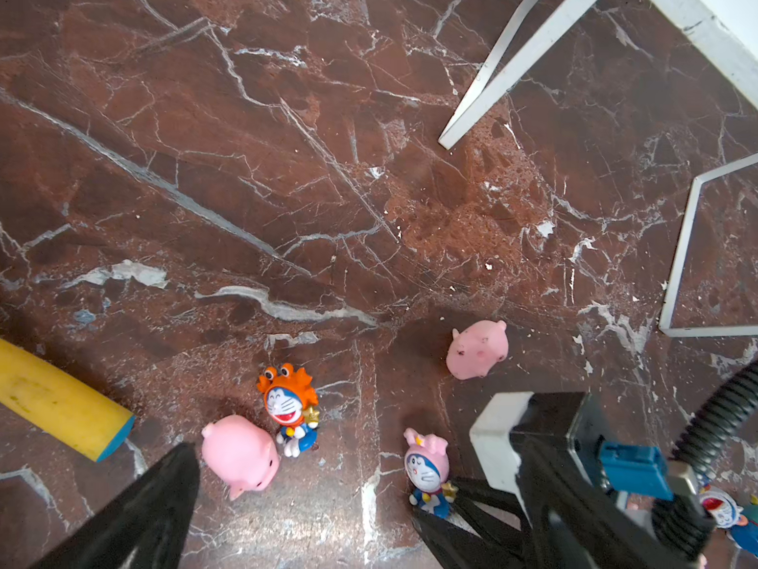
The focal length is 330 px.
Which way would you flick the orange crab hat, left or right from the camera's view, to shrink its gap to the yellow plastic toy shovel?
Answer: left
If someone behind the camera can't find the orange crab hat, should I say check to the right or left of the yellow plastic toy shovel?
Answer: right
